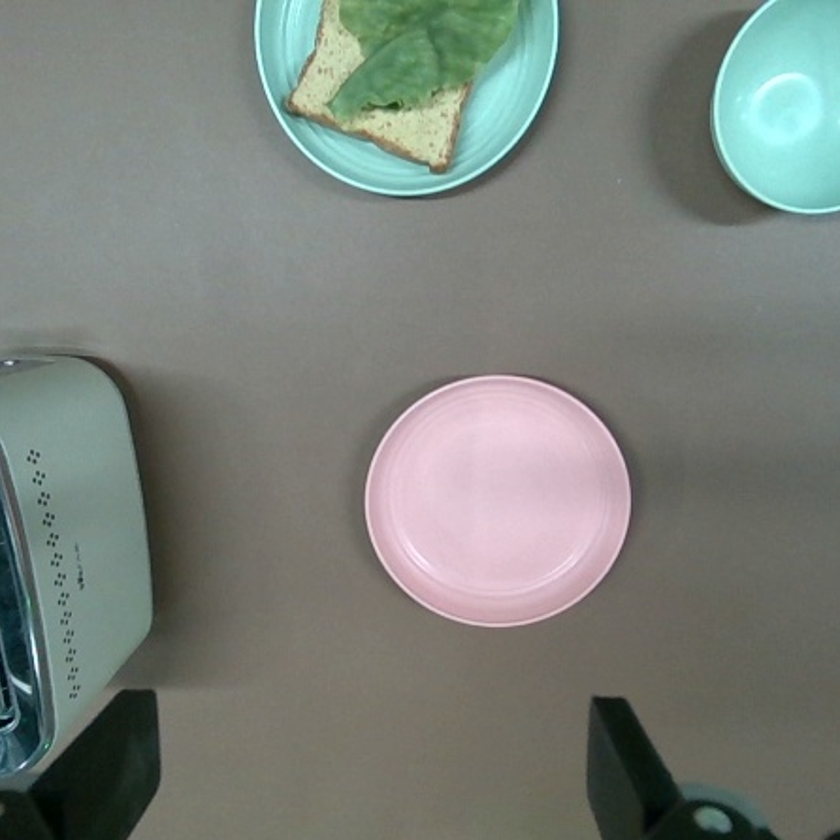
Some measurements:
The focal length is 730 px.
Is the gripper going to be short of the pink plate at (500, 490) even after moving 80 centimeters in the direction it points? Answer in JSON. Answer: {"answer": false}
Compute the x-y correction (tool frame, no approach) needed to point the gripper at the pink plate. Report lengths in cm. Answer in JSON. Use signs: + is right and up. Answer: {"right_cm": 7.1, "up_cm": 0.3}
